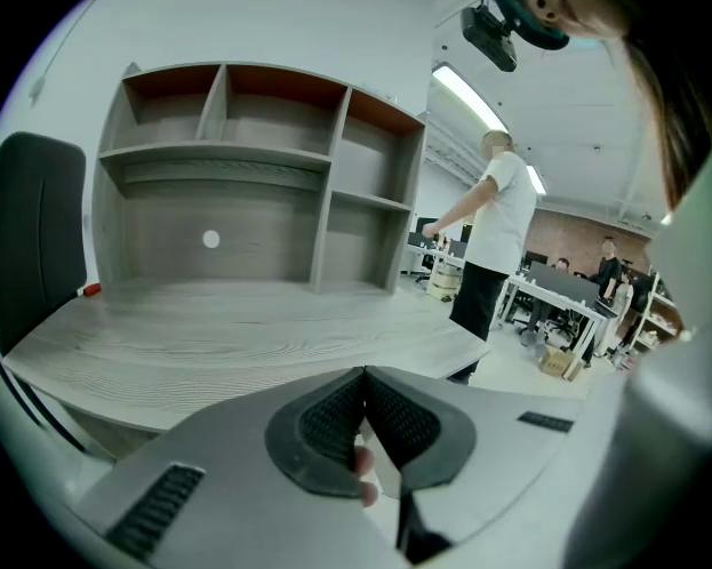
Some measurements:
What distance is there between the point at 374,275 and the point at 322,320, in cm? Best guess: 35.3 cm.
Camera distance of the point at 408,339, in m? It's about 0.325 m away.
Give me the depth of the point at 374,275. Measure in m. Estimated at 0.653 m.
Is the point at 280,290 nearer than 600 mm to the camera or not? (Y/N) Y
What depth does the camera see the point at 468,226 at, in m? Somewhere near 2.268 m.
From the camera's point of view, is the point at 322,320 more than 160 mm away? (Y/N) Y
